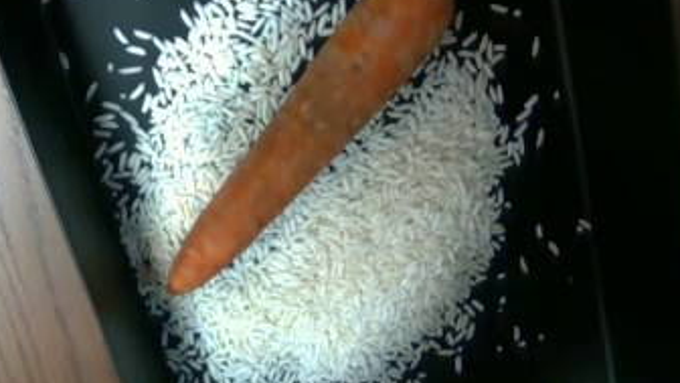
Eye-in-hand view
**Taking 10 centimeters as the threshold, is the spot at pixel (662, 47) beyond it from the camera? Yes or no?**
yes

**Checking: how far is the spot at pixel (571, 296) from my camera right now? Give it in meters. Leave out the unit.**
0.273

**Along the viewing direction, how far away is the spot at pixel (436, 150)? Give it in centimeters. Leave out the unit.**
24.1

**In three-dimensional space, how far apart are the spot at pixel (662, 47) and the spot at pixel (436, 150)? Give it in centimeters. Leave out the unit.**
7.3

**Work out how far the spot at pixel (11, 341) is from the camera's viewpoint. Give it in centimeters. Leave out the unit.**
21.9

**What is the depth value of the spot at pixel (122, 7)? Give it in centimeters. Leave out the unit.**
20.0

